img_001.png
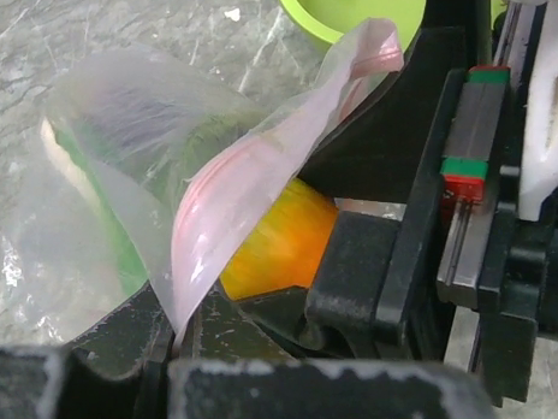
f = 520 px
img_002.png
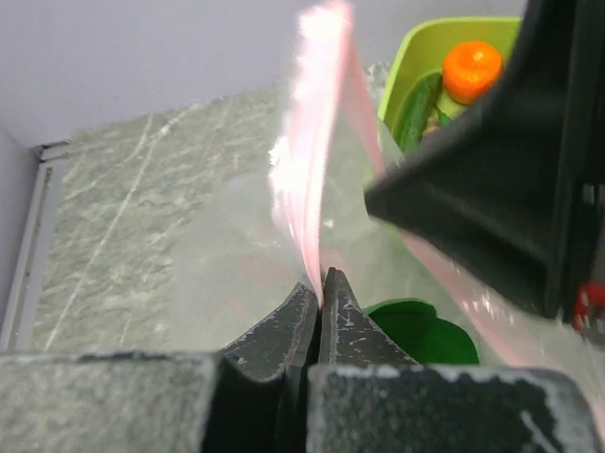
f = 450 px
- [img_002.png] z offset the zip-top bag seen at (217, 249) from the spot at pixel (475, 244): 14.5 inches.
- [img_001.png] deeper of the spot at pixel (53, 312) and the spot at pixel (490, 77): The spot at pixel (53, 312).
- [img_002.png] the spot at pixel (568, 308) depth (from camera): 4.6 inches.
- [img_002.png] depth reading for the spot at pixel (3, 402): 1.4 inches.
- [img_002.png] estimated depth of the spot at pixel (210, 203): 21.7 inches.
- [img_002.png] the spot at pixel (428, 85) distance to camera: 22.2 inches.
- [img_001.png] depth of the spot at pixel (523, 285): 4.2 inches.
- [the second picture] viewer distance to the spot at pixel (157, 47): 23.8 inches.
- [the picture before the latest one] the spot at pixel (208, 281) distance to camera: 4.4 inches.
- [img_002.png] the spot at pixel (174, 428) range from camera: 1.3 inches.
